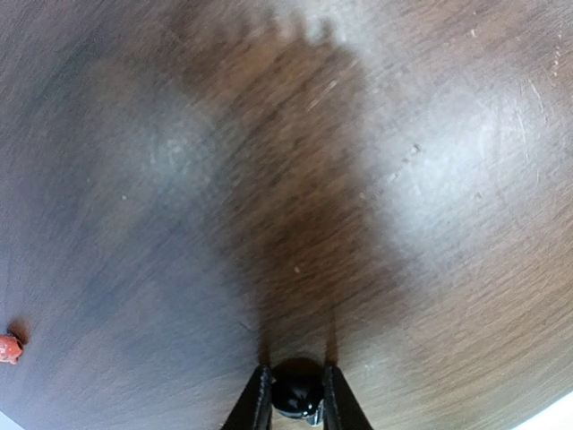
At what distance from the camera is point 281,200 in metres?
0.064

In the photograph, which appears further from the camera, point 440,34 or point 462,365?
point 462,365

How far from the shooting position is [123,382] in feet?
0.345

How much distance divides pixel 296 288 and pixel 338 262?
0.043 ft

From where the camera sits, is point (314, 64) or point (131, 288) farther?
point (131, 288)

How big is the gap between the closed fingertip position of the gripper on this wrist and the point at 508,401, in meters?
0.122

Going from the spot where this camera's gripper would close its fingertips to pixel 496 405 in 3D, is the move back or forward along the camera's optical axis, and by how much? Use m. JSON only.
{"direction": "forward", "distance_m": 0.020}

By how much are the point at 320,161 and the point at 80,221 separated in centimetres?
6.5

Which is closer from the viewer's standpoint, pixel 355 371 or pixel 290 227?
pixel 290 227

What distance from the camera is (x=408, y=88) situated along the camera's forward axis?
52mm

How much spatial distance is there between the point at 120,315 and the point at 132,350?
1.8 centimetres

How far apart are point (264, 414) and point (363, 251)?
2.31 inches

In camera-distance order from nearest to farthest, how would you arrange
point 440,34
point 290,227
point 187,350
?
1. point 440,34
2. point 290,227
3. point 187,350

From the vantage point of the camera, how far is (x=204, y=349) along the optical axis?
0.089 metres

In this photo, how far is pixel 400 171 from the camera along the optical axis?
60 mm

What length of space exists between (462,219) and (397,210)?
18 millimetres

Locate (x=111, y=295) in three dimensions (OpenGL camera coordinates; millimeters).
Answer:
(-56, -22, -80)

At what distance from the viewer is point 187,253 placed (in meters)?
0.071

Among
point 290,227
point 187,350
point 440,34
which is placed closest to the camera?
point 440,34

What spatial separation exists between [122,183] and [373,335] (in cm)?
8.0

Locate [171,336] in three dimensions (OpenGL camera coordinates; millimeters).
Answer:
(-39, -36, -87)

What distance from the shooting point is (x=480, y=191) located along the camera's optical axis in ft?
0.202

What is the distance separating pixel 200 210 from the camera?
0.066m

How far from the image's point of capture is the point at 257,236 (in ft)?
0.225

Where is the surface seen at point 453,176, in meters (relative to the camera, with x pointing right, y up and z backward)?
(0.035, 0.011, -0.060)

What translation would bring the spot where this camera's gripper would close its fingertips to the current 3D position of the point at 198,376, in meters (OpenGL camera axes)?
(-0.036, -0.002, -0.003)

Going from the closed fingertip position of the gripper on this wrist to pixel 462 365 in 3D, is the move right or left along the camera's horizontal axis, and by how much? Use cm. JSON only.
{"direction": "right", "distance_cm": 6.2}
